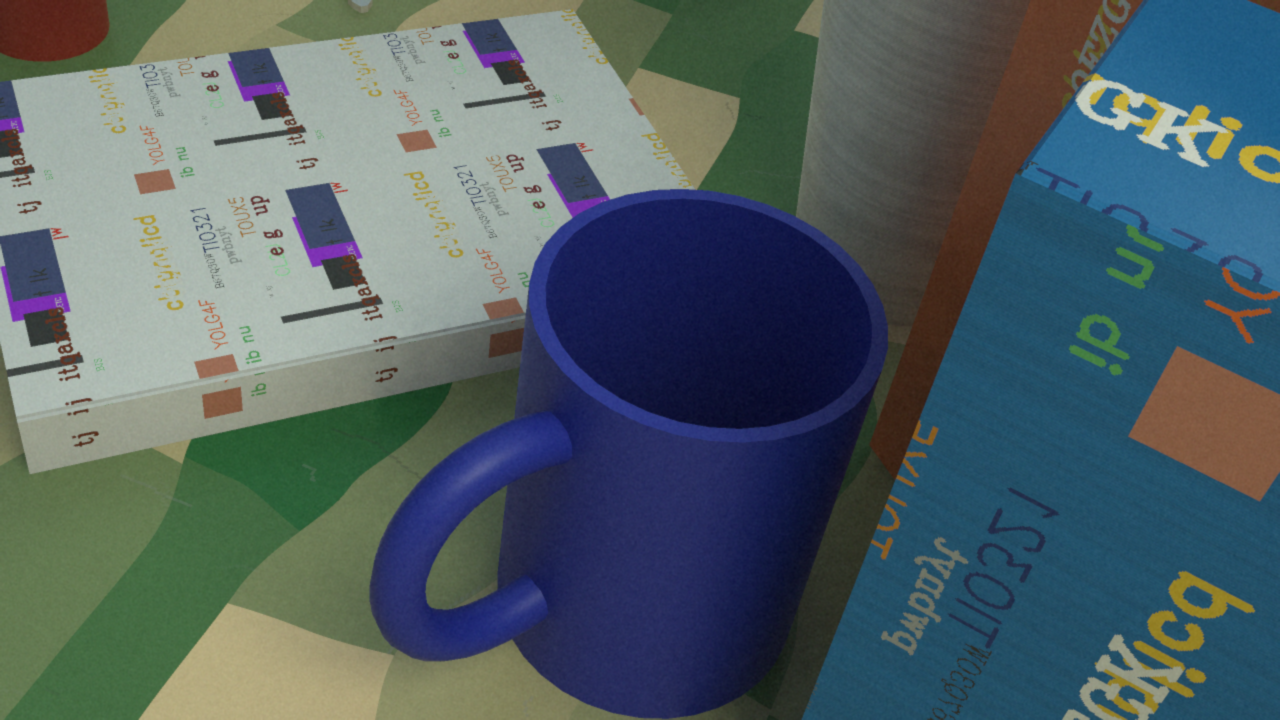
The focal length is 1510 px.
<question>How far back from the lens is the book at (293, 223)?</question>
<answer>Estimated at 14.8 inches.</answer>
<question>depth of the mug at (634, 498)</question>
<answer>10.4 inches.</answer>
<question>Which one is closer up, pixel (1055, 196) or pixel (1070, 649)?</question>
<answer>Should be pixel (1055, 196).</answer>
